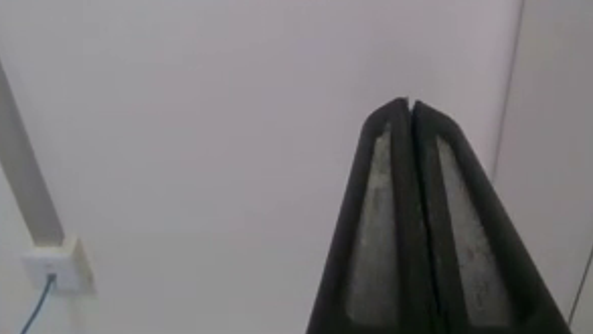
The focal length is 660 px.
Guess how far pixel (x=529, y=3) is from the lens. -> Roughly 70.6 centimetres.
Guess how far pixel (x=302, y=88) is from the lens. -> Roughly 82.9 centimetres.
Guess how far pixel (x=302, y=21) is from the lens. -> Roughly 76.7 centimetres.
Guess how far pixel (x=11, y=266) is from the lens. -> Roughly 107.4 centimetres.
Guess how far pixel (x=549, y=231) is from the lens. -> Roughly 64.6 centimetres.
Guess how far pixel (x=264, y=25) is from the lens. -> Roughly 77.4 centimetres.
